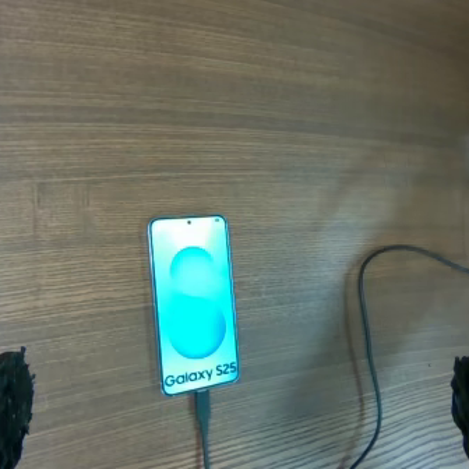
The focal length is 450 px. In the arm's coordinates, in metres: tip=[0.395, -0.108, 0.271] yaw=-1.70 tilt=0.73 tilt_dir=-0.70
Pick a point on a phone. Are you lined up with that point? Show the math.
Phone: pixel (191, 286)
Spot straight below the gripper: (85, 307)
Error right in the picture ≈ 0.085 m
Error up in the picture ≈ 0.017 m
Picture right, in the arm's axes = (cos(yaw), sin(yaw)) = (cos(-1.70), sin(-1.70)) = (-0.129, -0.992)
Picture up, in the arm's axes = (-sin(yaw), cos(yaw)) = (0.992, -0.129)
Move = error right × picture right + error up × picture up = 0.085 × (-0.129, -0.992) + 0.017 × (0.992, -0.129) = (0.006, -0.087) m
Goal = tip + move = (0.395, -0.108) + (0.006, -0.087) = (0.401, -0.195) m
Length of the move = √(0.006² + (-0.087)²) = 0.087 m
Lined up (within 0.02 m)? 0.087 ≥ 0.02, so no
